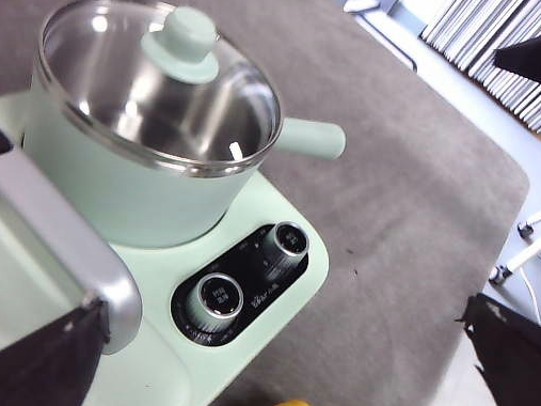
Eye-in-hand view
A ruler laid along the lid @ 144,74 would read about 150 mm.
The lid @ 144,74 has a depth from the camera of 300 mm.
